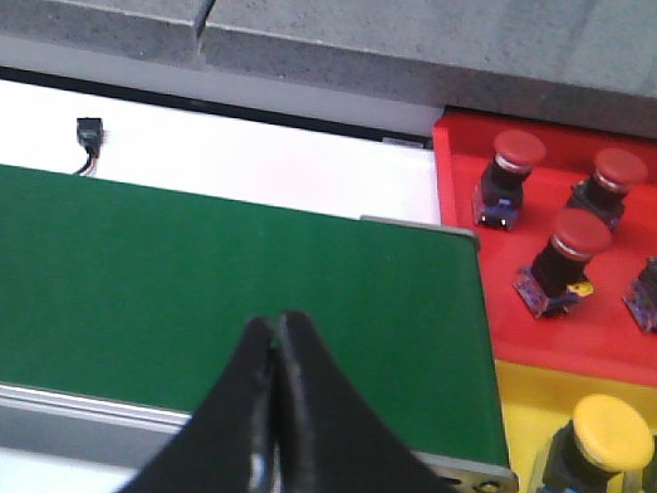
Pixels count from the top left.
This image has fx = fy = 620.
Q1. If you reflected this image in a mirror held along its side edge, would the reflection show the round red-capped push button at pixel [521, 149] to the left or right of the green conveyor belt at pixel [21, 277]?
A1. left

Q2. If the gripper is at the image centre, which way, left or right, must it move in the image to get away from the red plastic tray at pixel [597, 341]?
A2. left

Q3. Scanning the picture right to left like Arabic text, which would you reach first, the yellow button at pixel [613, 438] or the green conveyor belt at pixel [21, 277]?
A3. the yellow button

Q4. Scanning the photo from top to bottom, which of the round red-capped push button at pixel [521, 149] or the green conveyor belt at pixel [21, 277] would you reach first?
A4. the round red-capped push button

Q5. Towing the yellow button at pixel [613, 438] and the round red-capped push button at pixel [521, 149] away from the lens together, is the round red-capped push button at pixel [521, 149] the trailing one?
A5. no

